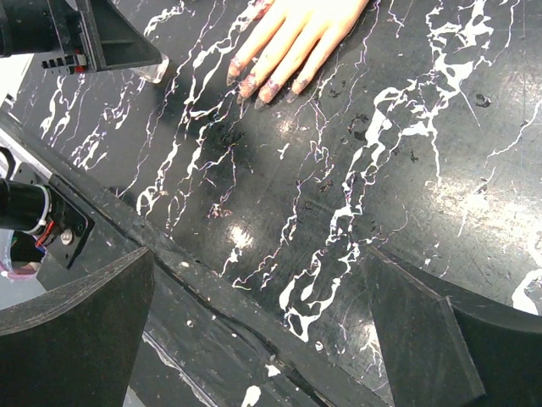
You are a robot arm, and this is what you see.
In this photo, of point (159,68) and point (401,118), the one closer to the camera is point (401,118).
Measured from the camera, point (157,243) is 0.394 meters away.
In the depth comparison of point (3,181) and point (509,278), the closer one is point (509,278).
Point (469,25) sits 0.282 meters from the camera.
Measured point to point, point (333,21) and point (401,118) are 0.102 meters apart.
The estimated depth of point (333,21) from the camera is 0.313 meters.
